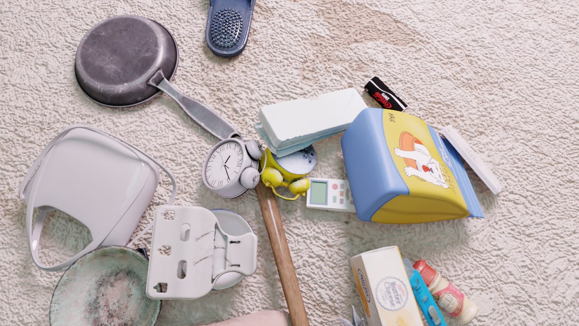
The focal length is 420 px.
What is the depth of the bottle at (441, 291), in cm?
63.8
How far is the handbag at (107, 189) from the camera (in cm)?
63.3
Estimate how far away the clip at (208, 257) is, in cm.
58.4
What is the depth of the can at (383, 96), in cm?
72.8
